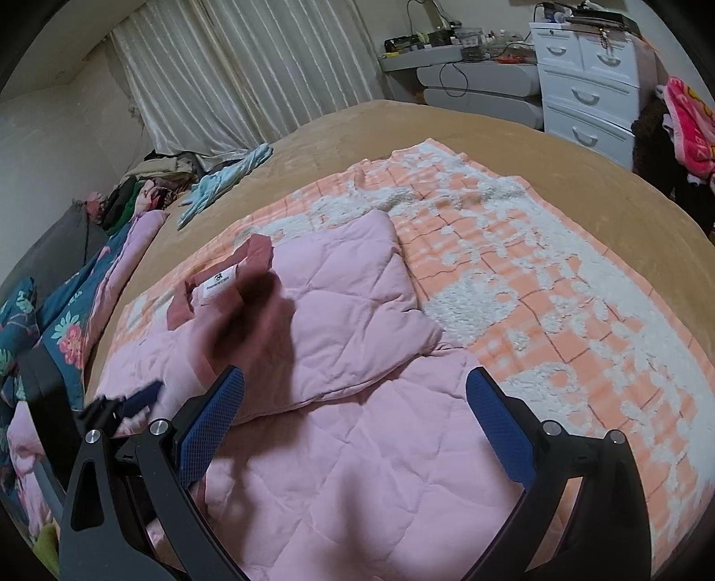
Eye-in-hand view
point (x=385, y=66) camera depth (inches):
76.7
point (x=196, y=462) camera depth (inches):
2.5
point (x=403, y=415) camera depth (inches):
7.1
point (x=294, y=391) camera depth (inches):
8.3
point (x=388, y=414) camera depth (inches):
7.3
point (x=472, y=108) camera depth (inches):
51.0
